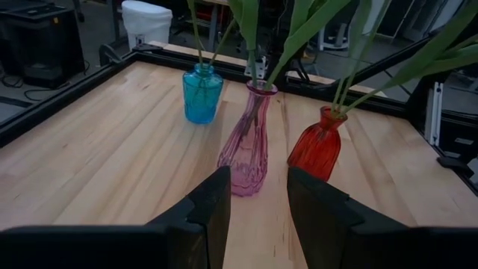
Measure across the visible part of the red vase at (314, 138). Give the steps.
True span ≈ 5.7 cm
Endpoints: (302, 133), (339, 149)
Apparent span = √((339 − 302)² + (149 − 133)²) = 40 px
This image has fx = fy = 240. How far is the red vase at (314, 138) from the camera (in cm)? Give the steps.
Depth = focal length × true span / apparent span = 240 × 5.7 / 40 = 34.2 cm
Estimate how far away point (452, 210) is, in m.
0.373
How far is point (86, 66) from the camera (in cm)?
234.1
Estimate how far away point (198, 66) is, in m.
0.408
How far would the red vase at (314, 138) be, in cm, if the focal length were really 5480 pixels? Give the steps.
Depth = focal length × true span / apparent span = 5480 × 5.7 / 40 = 780.9 cm
